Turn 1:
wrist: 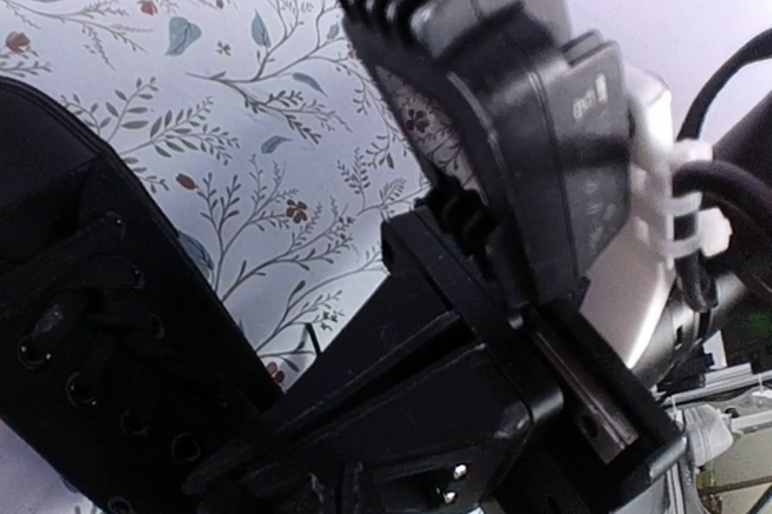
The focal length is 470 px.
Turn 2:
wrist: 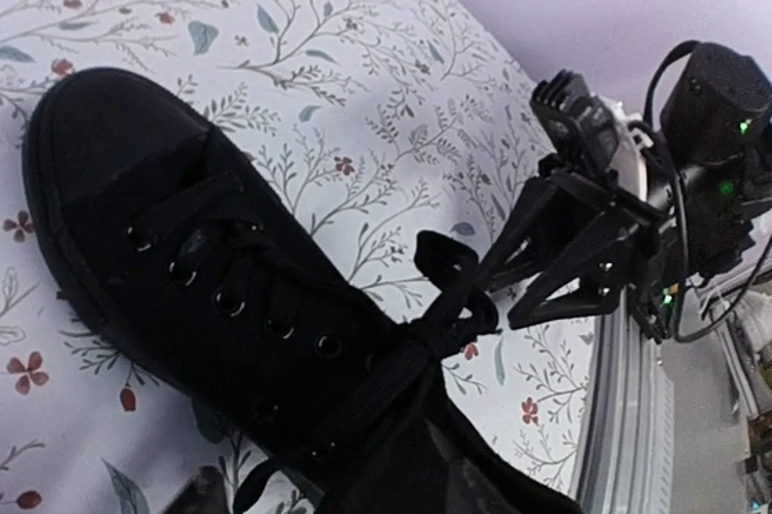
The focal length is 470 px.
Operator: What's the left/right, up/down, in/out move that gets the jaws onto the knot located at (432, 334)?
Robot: Right by 2.8 centimeters, up by 0.5 centimeters, forward by 5.1 centimeters
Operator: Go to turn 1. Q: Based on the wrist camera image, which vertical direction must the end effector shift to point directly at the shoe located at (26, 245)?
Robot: Up
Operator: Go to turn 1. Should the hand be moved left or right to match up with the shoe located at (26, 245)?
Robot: Left
